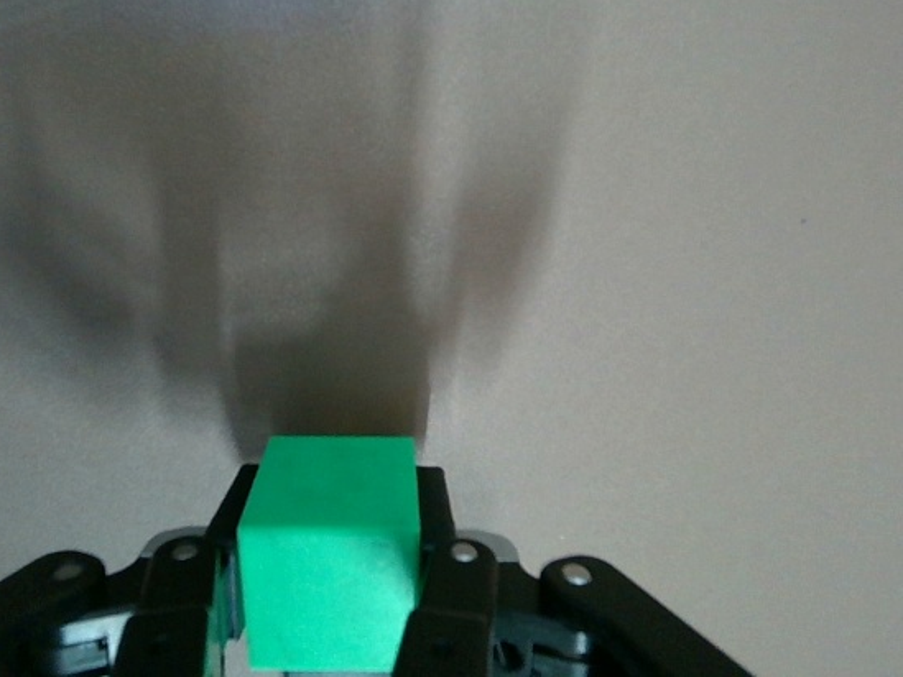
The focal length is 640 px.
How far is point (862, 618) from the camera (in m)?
0.20
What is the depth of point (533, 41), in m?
0.13
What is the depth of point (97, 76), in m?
0.13
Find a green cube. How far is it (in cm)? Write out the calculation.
Pixel: (331, 572)
Endpoints: (237, 554), (418, 554)
Size in the image = 418 - 237 = 181 px
Real size ≈ 3.3 cm
Distance = focal length · real size / size in the image = 640 · 3.3 / 181 = 11.7 cm
